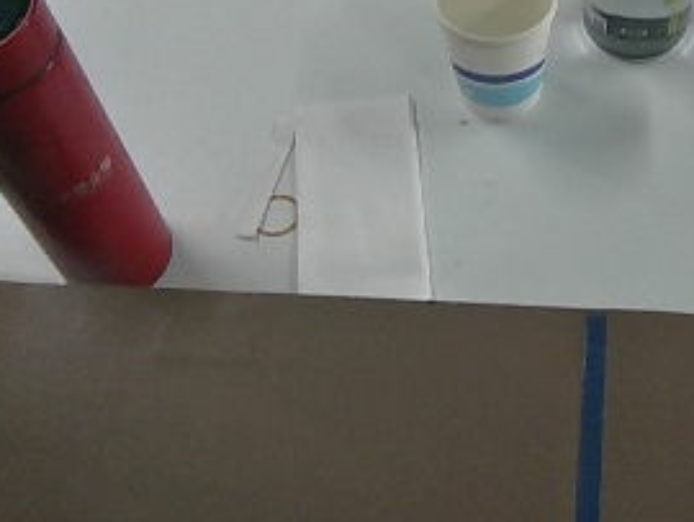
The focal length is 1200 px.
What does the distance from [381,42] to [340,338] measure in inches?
11.36

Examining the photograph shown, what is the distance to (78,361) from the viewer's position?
57.9cm

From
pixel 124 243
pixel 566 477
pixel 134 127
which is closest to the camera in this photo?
pixel 566 477

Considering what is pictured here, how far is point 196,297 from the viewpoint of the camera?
23.10 inches

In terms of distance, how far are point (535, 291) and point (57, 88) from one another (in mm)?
282

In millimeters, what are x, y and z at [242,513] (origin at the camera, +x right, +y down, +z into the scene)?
(-43, 106, 531)

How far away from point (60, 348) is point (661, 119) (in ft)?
1.24

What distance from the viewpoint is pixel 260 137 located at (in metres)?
0.76

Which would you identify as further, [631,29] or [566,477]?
[631,29]

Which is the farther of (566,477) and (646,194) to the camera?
(646,194)

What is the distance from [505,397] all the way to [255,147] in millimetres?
288

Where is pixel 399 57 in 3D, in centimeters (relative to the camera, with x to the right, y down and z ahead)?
(3.4, -13.3, 77.9)

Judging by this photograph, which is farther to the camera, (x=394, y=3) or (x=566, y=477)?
(x=394, y=3)

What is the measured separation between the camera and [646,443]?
1.685ft

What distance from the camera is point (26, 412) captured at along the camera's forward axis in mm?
570

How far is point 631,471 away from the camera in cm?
50.9

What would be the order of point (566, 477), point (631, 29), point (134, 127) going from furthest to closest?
point (134, 127) > point (631, 29) > point (566, 477)

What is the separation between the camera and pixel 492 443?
0.53 m

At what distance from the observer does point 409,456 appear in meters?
0.53

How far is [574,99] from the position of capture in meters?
0.74

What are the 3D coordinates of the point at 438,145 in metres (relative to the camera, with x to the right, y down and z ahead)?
(0.056, -0.072, 0.740)

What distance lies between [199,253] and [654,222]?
26.9 cm
